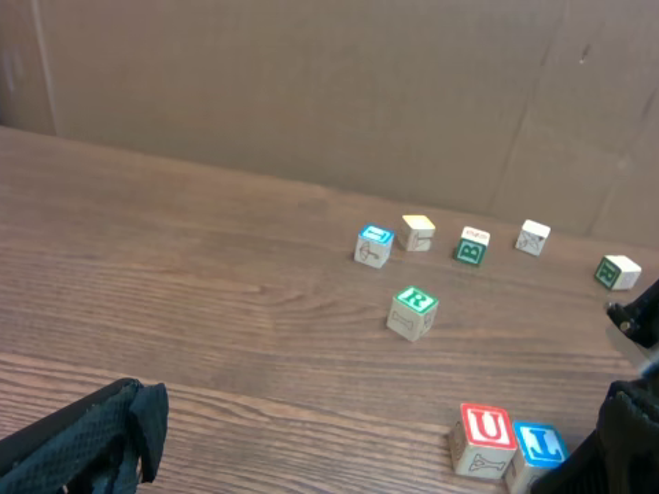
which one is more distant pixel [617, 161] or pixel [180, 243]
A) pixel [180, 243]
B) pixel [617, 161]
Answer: B
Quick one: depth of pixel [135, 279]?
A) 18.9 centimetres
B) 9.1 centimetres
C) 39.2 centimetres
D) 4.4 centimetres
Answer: C
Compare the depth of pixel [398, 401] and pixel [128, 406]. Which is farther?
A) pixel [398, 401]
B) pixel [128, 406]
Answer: A
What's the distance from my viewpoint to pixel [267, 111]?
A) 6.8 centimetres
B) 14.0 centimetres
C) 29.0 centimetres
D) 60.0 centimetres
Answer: D
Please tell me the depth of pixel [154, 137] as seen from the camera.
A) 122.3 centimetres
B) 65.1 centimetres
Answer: B
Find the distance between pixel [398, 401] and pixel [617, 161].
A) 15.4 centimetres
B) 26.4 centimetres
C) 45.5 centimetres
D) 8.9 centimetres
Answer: C
